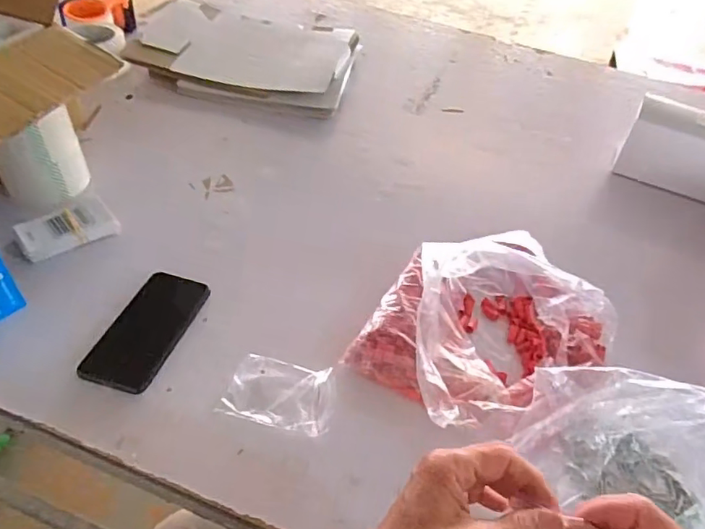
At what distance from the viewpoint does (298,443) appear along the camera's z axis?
1.707 feet

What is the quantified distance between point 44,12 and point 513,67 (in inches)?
36.73

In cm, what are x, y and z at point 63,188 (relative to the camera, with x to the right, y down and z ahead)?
(-40.3, -10.5, 75.3)

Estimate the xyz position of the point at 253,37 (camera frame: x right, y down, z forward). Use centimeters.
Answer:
(-20.3, -46.8, 110.8)

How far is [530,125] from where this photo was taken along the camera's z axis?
1.062m

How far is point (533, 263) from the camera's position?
58.0 centimetres

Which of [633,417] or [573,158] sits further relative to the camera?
[573,158]

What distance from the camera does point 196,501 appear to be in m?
0.486

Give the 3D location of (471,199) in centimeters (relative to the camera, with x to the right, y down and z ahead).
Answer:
(21.2, -11.4, 91.7)

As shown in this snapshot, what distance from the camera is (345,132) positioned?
96.9cm

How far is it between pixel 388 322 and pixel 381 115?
53.9 cm

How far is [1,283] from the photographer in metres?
0.589

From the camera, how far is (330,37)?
43.66 inches

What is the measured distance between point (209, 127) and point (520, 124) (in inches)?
24.08

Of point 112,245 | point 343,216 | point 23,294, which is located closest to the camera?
point 23,294

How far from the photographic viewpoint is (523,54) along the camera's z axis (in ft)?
4.169

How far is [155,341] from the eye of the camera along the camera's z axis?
59.0 cm

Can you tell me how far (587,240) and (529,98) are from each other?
422 millimetres

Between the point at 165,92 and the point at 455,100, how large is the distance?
568 mm

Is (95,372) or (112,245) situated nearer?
(95,372)

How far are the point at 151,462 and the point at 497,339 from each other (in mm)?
405

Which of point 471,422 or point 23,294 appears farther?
point 23,294

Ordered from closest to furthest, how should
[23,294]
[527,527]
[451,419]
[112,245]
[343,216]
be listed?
[527,527] < [451,419] < [23,294] < [112,245] < [343,216]
